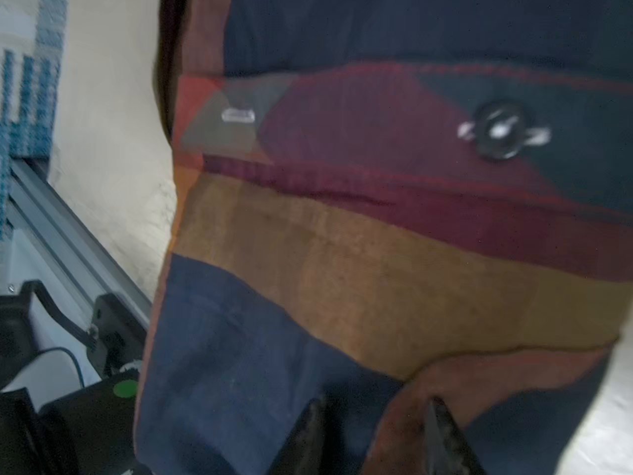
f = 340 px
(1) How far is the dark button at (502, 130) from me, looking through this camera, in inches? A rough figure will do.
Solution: Roughly 3 inches.
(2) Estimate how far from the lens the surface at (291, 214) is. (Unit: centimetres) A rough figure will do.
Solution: Roughly 11 centimetres.
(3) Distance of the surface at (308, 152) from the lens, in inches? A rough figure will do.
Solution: Roughly 4 inches.
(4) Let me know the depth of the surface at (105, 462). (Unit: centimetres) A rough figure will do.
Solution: Roughly 24 centimetres.
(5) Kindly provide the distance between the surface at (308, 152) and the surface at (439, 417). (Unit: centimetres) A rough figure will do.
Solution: Roughly 8 centimetres.
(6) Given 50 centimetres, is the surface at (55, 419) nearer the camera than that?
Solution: Yes.
